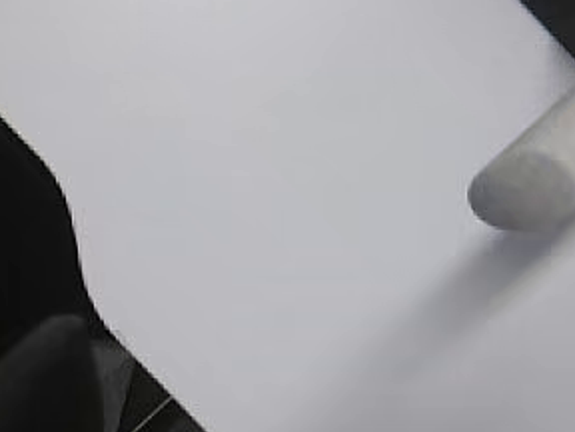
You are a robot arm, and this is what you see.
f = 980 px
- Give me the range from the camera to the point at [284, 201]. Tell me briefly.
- Estimated at 0.344 metres.
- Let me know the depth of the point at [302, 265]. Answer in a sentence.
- The point at [302, 265] sits about 0.346 metres away.
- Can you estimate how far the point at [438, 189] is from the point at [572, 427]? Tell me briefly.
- 0.098 metres or so.
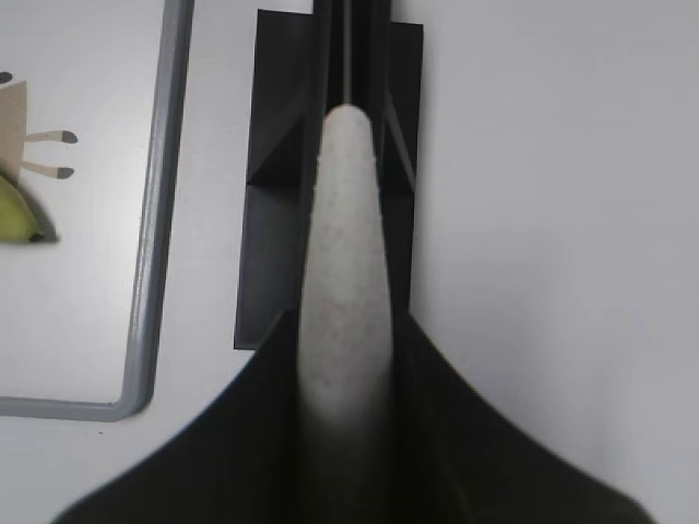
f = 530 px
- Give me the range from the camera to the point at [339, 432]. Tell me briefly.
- Estimated at 0.085 metres.
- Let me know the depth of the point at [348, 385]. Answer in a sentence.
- The point at [348, 385] sits about 0.087 metres away.
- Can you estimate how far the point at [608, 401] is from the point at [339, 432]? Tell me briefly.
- 0.214 metres or so.
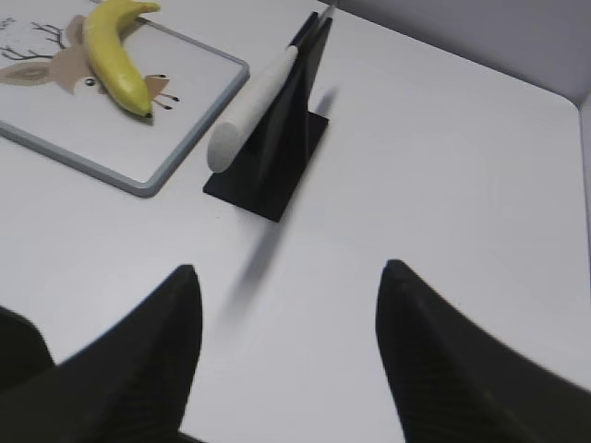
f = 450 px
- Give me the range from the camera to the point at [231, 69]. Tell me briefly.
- Estimated at 0.520 metres.
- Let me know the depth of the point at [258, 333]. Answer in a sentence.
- The point at [258, 333] sits about 0.350 metres away.
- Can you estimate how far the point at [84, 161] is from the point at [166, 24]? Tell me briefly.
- 0.239 metres or so.
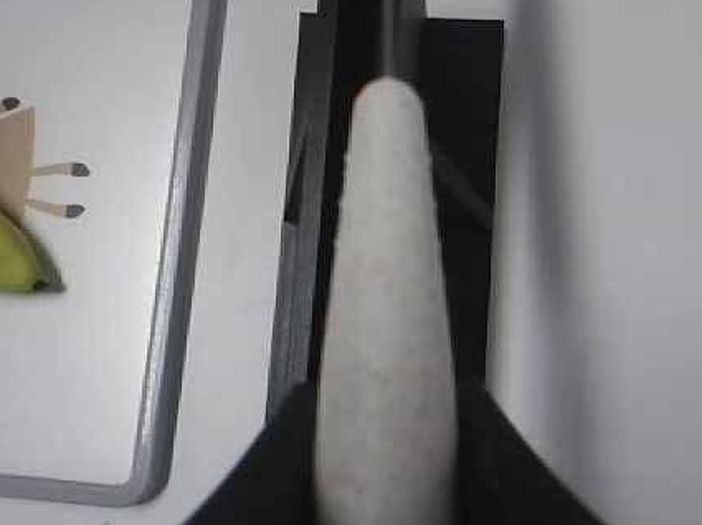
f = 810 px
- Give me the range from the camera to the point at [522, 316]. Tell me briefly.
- Estimated at 0.293 metres.
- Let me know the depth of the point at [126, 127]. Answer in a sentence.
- The point at [126, 127] sits about 0.312 metres away.
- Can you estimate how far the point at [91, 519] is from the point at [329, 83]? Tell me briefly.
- 0.197 metres or so.
